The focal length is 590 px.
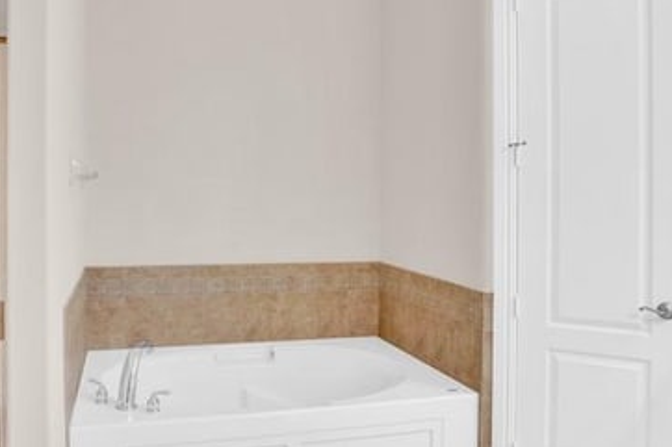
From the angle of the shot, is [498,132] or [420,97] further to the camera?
[420,97]

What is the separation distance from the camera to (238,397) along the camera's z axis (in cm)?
308

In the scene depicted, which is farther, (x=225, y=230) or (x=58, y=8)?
(x=225, y=230)

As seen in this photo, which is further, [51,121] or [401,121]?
[401,121]

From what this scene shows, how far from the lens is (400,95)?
337 centimetres

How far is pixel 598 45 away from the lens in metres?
2.57

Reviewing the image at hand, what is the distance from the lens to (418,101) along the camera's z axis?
10.5 feet

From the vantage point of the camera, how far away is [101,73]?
296 centimetres

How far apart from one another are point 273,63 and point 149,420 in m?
2.02

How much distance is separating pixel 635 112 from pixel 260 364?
2090 millimetres

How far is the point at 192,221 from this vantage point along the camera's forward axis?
3.18 metres

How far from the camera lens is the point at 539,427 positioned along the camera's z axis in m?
2.72

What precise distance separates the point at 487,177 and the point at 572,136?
0.37m

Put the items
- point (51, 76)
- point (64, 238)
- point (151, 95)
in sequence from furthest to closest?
1. point (151, 95)
2. point (64, 238)
3. point (51, 76)

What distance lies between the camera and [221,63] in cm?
320

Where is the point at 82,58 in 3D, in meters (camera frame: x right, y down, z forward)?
(-1.25, -0.81, 2.73)

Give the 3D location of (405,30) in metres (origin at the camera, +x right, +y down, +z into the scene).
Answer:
(0.37, -1.06, 3.29)

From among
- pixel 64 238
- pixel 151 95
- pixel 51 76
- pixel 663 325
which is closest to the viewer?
pixel 51 76

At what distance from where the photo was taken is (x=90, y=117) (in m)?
2.95

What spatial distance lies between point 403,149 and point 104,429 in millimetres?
2082

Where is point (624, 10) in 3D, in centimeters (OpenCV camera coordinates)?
(113, -86, 253)

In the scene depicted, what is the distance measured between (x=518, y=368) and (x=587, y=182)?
2.76 feet

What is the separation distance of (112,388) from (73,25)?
1638 mm
